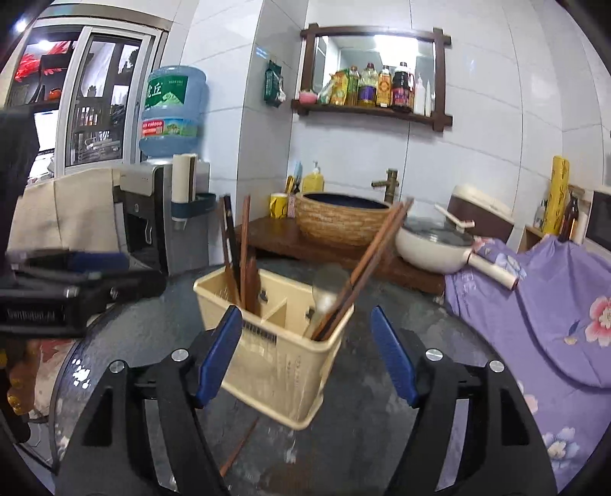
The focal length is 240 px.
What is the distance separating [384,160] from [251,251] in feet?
2.362

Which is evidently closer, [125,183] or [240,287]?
[240,287]

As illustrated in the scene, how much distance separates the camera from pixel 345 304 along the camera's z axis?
0.664ft

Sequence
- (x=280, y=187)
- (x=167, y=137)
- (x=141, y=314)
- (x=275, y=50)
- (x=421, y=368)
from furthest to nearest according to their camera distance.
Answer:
(x=280, y=187)
(x=275, y=50)
(x=167, y=137)
(x=141, y=314)
(x=421, y=368)

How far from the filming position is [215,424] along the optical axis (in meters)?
0.203

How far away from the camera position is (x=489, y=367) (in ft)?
0.203

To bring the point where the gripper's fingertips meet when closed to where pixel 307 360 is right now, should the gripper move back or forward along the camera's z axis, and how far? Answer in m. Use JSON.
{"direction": "forward", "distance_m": 0.034}

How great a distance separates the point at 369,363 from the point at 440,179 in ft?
3.051

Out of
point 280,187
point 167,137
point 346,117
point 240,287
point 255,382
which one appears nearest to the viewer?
point 255,382

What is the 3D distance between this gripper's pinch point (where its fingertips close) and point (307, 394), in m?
0.115

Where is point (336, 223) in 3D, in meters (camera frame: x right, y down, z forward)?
(0.096, -0.072, 0.732)

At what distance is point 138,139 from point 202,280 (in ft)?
3.546

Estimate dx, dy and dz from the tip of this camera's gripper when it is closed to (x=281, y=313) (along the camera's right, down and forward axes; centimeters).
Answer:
(-2.7, 3.4, 11.2)

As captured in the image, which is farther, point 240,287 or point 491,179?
point 491,179

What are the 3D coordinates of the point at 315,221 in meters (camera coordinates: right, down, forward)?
(0.032, -0.082, 0.766)

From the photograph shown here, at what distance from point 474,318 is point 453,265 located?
174mm

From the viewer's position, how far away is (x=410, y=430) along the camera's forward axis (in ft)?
0.677

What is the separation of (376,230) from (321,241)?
0.190 m

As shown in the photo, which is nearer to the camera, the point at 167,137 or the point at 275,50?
the point at 167,137

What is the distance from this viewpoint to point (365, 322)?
0.430 m

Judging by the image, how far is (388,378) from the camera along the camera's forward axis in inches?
11.70

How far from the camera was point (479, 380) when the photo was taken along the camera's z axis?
0.060 meters

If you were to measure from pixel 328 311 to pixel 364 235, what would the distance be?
22.53 inches

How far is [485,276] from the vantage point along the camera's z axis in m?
0.538

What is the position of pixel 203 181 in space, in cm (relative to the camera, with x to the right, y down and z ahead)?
(-43.0, -27.4, 90.2)

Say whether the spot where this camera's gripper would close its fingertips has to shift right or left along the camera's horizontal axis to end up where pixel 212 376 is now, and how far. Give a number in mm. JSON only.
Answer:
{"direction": "left", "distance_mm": 37}

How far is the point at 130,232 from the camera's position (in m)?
0.850
